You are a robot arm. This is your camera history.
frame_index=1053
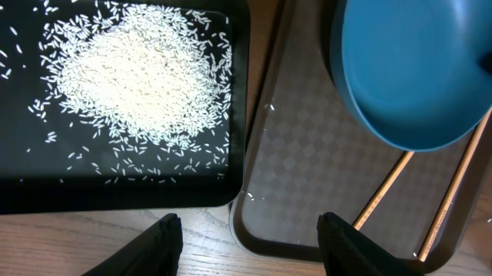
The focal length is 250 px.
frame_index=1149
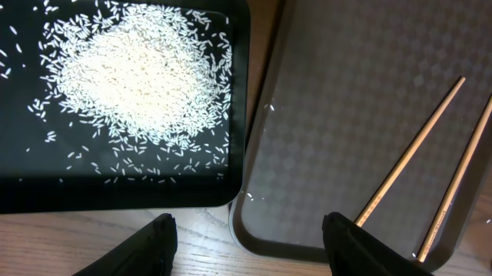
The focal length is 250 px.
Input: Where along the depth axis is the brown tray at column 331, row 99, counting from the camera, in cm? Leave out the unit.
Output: 26.5
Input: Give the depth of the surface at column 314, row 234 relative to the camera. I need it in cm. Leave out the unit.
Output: 29.0
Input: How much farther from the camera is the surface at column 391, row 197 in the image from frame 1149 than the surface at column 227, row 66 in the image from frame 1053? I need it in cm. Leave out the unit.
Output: 6.1
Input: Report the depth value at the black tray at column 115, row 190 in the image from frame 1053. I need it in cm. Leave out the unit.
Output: 23.5
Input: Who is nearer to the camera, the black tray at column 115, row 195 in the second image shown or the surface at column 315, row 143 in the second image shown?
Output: black tray at column 115, row 195 in the second image shown
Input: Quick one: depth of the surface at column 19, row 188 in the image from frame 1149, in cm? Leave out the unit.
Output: 22.6
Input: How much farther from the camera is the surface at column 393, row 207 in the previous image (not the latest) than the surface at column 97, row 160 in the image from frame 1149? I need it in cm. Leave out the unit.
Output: 7.0
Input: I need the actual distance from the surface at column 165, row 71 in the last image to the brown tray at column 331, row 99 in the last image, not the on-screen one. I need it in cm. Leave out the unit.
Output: 17.0
